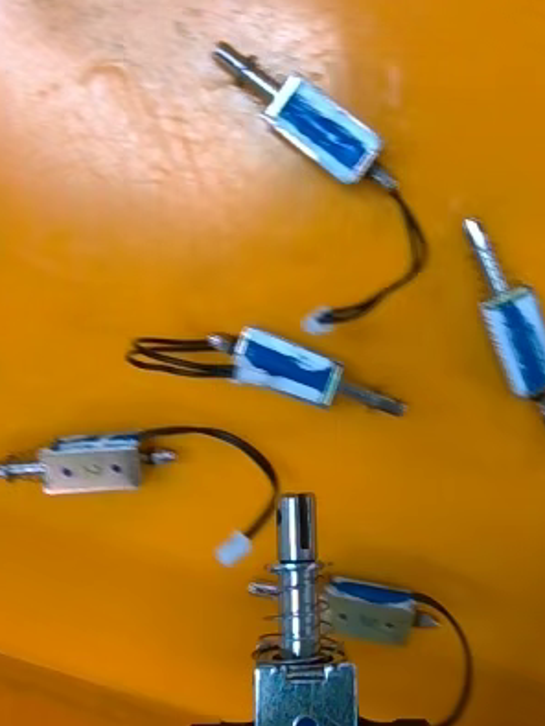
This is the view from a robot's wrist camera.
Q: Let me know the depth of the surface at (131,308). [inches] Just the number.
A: 9
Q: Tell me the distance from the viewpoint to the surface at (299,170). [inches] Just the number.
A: 8
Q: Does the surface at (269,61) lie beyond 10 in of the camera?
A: nope
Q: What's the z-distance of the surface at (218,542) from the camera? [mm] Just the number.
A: 236
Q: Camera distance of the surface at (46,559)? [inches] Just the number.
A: 10
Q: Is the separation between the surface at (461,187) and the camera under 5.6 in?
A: nope
